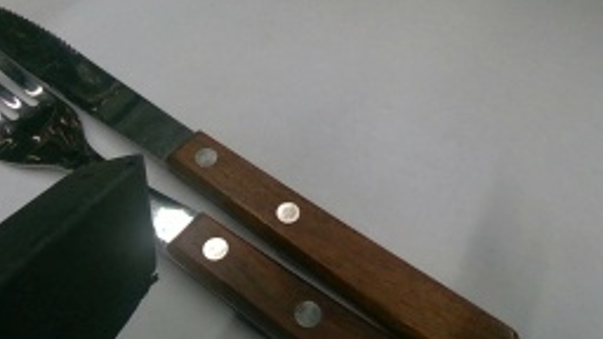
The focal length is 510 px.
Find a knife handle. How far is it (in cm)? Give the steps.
Location: (460, 337)
Endpoints: (328, 281), (358, 233)
Size in pixels = √((358 − 328)² + (281 − 233)²) = 57 px
True size ≈ 1.3 cm
Distance from the camera = focal length × true size ÷ size in pixels = 510 × 1.3 ÷ 57 = 11.6 cm
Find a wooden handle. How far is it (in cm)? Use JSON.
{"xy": [319, 330], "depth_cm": 11.1}
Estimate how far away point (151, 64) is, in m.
0.165
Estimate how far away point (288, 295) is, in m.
0.115
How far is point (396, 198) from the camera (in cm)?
14.4
